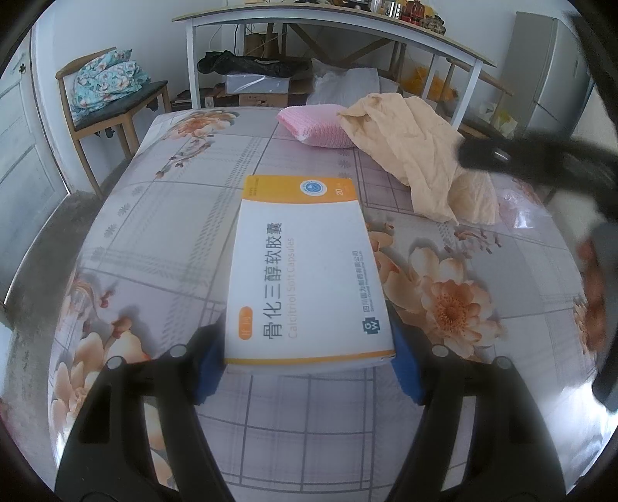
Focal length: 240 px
How much distance separates the camera from point (239, 80)? approximately 826 mm
Is point (428, 351) set back farther from the camera than point (468, 347)? no
For this image, is point (148, 153) less than 500 mm away from the camera? yes
Distance, point (428, 351) to point (410, 138)? approximately 148 mm
Estimate the distance from the camera to point (180, 72). approximately 1141 mm
